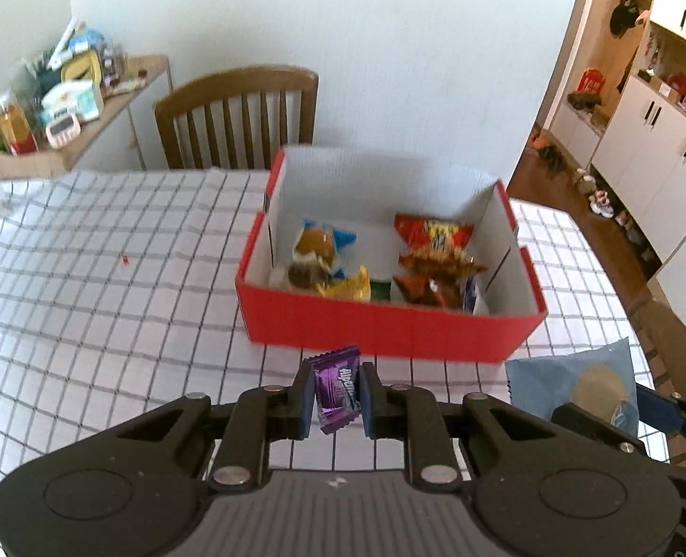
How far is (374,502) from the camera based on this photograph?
5.2cm

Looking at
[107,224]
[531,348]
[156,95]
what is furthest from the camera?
[156,95]

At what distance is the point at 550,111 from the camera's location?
239.5 centimetres

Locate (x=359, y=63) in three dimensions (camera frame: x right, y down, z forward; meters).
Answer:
(0.053, -0.669, 0.956)

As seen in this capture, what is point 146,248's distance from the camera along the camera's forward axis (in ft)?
1.393

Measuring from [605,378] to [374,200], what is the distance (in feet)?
1.181

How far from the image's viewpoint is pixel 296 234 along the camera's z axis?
1.506ft

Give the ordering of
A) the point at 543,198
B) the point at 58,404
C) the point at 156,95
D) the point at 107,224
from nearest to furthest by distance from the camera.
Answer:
the point at 58,404, the point at 107,224, the point at 156,95, the point at 543,198

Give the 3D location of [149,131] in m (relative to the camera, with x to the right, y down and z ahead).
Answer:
(-0.553, -0.428, 0.845)

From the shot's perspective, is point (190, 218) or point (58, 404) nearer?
point (58, 404)

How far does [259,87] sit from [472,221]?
2.304ft

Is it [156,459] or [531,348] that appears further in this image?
[531,348]

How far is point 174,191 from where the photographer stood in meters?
0.500

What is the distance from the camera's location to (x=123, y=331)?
1.135ft

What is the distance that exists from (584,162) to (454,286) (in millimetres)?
2607

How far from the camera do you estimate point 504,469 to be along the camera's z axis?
0.057m

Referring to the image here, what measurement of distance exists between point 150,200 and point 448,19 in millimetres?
971

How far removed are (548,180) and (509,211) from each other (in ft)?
7.415

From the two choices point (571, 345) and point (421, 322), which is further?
point (571, 345)

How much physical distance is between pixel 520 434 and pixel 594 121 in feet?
9.603

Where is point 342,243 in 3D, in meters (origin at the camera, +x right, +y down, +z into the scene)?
(-0.001, -0.043, 0.427)

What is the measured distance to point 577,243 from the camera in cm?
52.1

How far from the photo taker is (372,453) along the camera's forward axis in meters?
0.299
